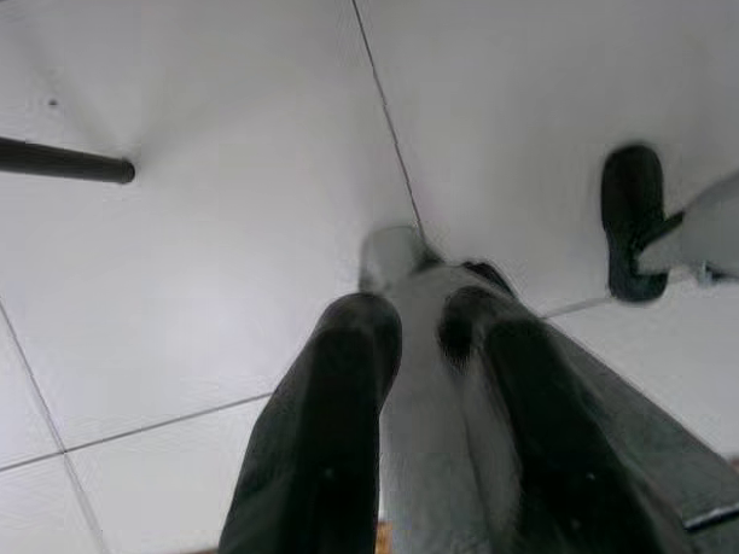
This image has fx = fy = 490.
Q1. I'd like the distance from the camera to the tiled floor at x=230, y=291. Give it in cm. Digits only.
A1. 63.0

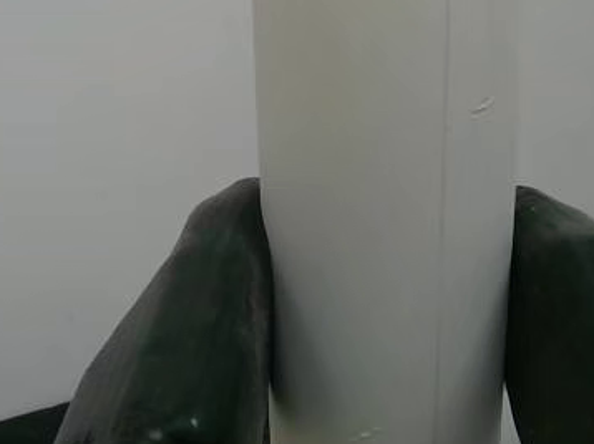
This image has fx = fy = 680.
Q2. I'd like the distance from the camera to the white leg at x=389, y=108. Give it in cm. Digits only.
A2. 6.9

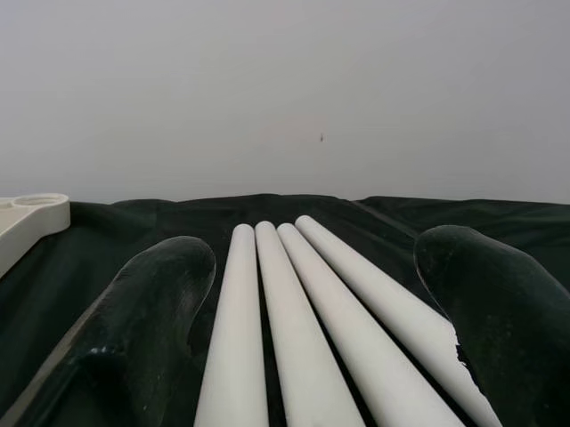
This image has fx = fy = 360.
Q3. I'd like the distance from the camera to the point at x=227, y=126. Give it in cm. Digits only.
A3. 57.9

